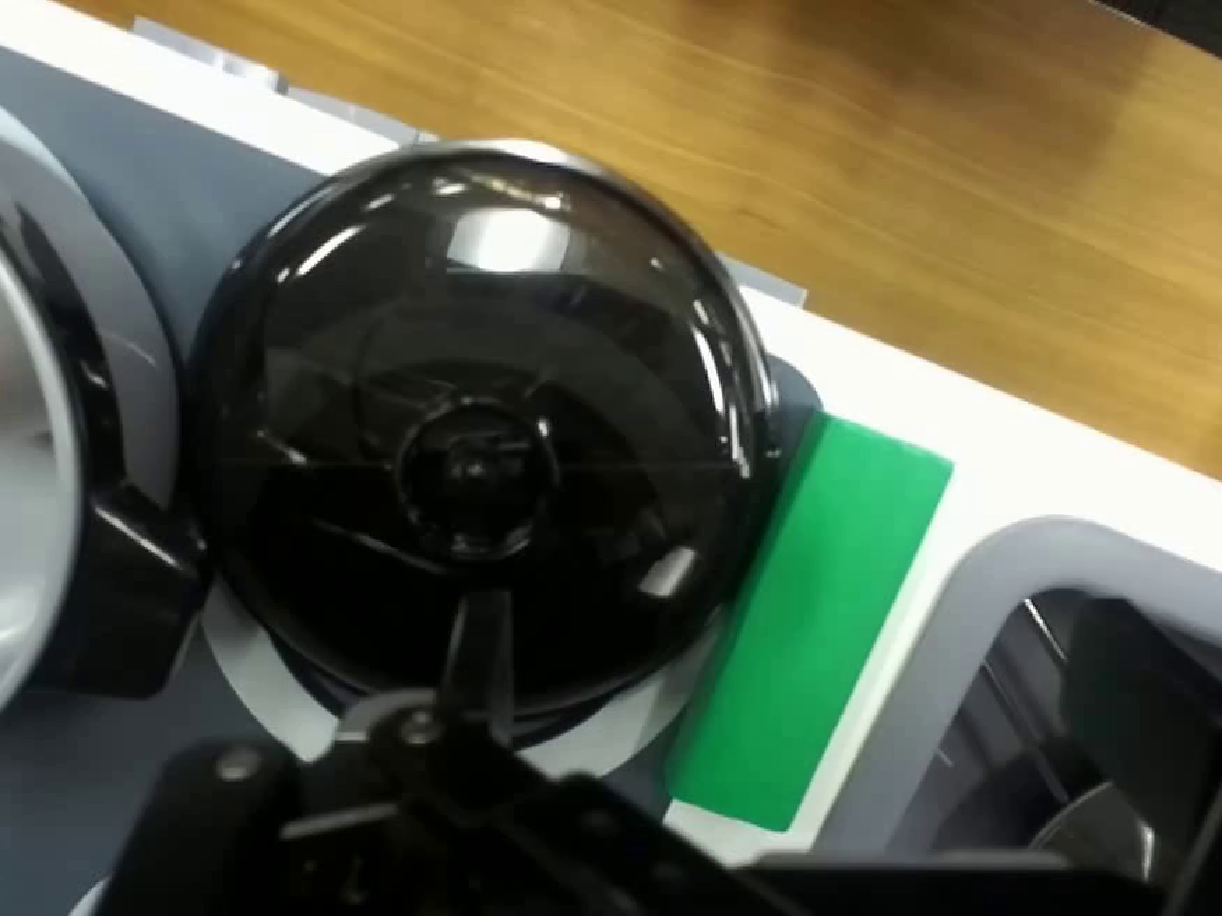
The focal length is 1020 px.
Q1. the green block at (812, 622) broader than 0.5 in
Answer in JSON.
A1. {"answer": true}

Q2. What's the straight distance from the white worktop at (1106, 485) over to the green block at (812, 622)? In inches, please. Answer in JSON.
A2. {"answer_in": 2.9}

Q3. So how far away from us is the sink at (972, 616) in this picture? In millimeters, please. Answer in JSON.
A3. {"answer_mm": 229}

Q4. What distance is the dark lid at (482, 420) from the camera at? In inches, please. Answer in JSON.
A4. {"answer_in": 8.0}

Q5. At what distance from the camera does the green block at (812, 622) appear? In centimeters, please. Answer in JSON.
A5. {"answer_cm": 21.5}

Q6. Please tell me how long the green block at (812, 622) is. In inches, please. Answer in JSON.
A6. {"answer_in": 3.5}

